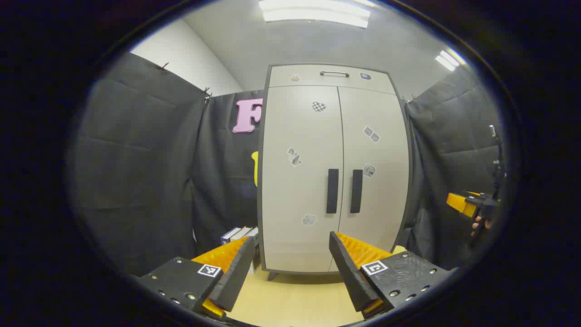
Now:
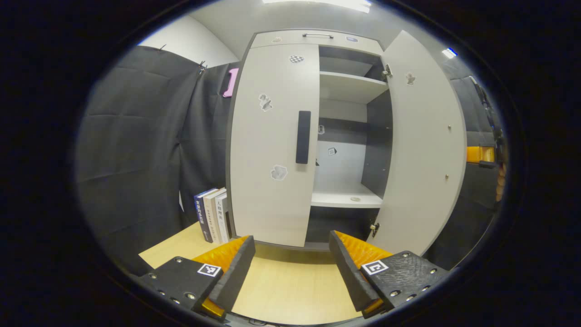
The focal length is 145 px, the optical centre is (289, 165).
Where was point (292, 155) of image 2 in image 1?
[322, 206]
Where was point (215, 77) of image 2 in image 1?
[222, 109]
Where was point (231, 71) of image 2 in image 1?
[239, 103]
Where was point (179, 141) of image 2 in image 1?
[190, 177]
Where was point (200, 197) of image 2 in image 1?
[227, 238]
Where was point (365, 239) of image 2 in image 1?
hidden
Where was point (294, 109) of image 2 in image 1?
[322, 165]
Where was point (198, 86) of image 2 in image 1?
[204, 117]
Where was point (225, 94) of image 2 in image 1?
[234, 129]
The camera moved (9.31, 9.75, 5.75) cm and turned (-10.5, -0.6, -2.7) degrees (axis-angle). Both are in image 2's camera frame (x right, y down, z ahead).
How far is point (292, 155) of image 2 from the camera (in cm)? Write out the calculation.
Match in image 1: (322, 206)
Lens distortion: too large to triangulate
Depth ≈ 39.6 cm
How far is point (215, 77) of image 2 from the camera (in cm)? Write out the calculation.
Match in image 1: (222, 109)
Lens distortion: too large to triangulate
Depth ≈ 88.5 cm
